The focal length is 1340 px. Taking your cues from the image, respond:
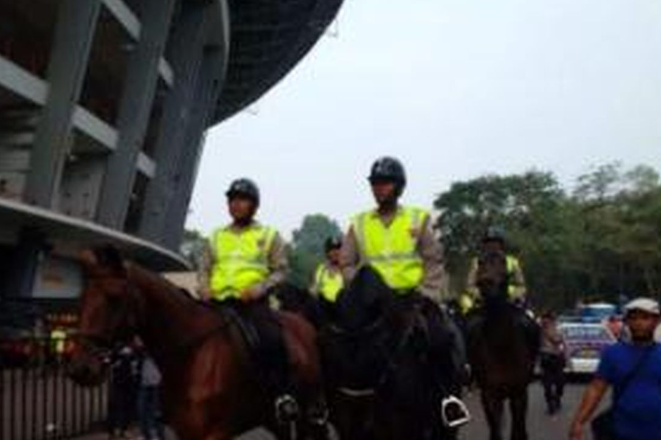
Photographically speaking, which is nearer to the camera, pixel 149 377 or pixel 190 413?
pixel 190 413

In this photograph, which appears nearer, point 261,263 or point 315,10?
point 261,263

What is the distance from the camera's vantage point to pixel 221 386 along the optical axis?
9573 mm

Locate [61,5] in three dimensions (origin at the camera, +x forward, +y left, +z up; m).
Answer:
(36.99, 7.42, 5.92)

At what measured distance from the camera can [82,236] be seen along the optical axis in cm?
4064

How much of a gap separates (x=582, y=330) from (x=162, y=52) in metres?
17.0

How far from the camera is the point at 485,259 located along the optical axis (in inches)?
513

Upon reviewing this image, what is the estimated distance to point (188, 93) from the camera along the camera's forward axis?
52.1 meters

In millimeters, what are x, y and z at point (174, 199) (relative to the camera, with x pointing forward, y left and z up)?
(56363, 6582, 858)

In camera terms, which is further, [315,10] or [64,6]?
[315,10]

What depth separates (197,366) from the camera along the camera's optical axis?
959 centimetres

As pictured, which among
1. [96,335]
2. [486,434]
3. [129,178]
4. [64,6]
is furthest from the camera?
[129,178]

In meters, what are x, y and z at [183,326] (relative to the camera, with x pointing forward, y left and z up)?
(9.68, 1.06, -0.77)

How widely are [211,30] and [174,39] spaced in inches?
128

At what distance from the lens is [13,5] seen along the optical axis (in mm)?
39338

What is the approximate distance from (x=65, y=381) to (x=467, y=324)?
976cm

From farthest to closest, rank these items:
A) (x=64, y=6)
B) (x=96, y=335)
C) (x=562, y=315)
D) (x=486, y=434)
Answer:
(x=562, y=315)
(x=64, y=6)
(x=486, y=434)
(x=96, y=335)

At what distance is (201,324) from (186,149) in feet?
155

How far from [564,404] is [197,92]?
33.6 meters

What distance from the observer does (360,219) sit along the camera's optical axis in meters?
9.76

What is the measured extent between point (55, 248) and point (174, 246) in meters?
17.3

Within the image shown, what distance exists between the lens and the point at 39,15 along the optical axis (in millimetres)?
40743

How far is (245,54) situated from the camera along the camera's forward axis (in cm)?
7188
